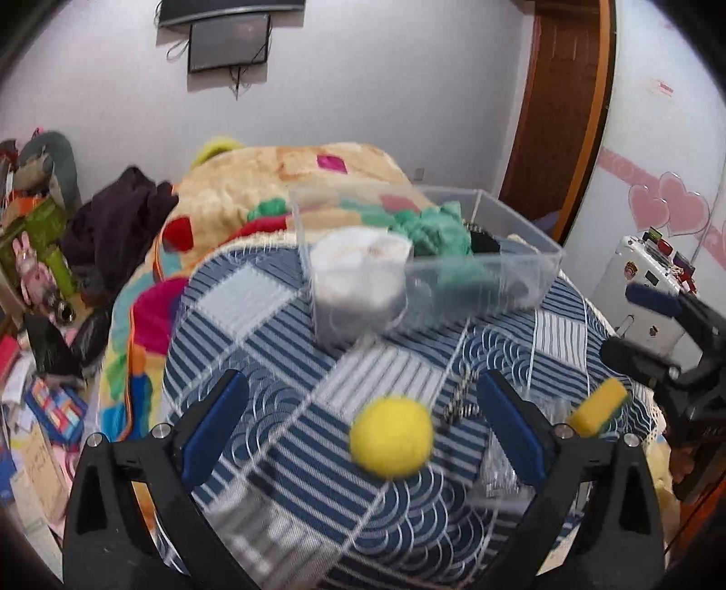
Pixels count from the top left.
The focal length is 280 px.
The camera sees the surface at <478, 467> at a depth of 14.5 cm.
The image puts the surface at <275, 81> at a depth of 106.5 cm.
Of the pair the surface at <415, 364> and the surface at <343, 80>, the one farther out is the surface at <343, 80>.
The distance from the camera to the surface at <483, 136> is 177.1 cm.
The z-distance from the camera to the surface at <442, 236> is 24.4 cm.
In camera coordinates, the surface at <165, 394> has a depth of 16.2 cm.
